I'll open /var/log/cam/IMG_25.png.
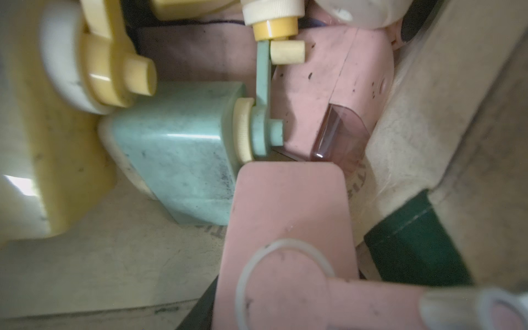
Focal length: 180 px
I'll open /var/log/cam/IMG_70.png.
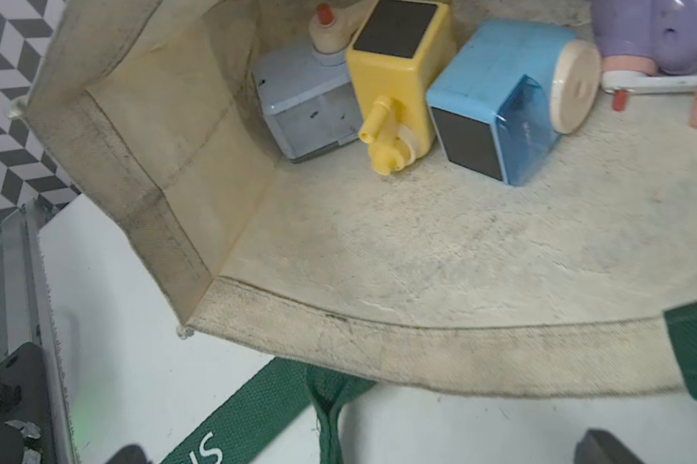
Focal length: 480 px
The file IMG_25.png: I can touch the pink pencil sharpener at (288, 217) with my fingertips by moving 0.3 cm to the right, 3.7 cm up and 0.2 cm back.
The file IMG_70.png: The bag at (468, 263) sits 24.2 cm from the camera.
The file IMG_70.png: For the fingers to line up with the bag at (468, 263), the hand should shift 7.4 cm to the right.
